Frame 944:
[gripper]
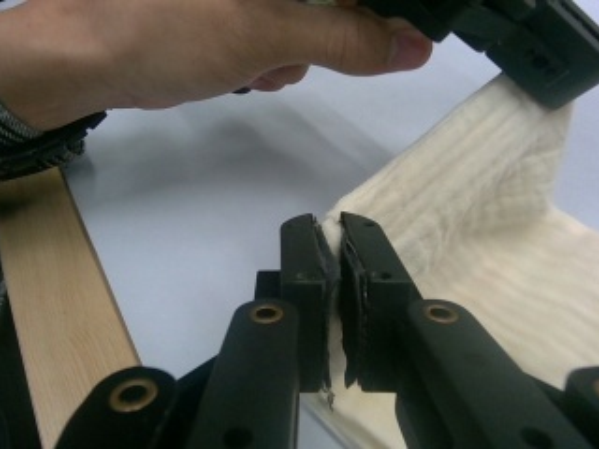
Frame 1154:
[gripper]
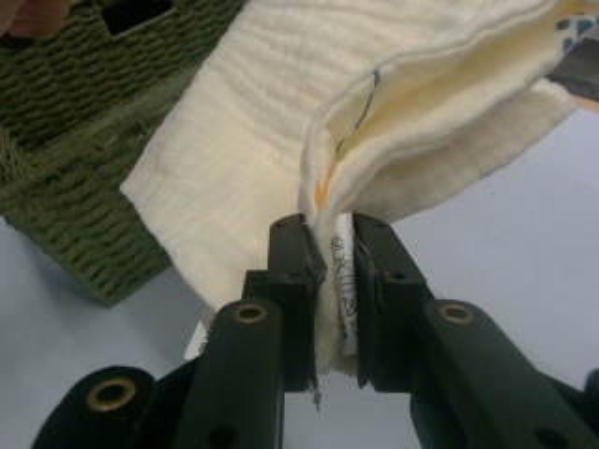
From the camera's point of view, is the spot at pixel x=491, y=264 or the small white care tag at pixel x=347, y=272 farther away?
the spot at pixel x=491, y=264
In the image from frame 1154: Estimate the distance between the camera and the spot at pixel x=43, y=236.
230 millimeters
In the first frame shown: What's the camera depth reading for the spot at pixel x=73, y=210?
223 millimeters
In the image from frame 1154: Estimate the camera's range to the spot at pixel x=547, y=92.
117 millimeters
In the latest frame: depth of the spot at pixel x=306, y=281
76 millimeters
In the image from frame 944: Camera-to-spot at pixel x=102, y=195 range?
222 millimeters
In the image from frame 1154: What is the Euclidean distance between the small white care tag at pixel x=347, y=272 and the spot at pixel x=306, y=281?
17 millimeters
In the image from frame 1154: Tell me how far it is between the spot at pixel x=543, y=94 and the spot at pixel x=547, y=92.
1 millimeter
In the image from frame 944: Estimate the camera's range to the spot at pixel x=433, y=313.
72 millimeters
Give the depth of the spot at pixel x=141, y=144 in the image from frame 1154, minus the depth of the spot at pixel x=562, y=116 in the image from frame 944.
96 millimeters
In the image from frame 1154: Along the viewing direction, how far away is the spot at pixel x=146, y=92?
482 millimeters
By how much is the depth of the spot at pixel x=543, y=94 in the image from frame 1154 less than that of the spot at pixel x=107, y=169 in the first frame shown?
116 millimeters
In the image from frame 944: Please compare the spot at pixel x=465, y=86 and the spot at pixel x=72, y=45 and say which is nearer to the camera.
the spot at pixel x=72, y=45
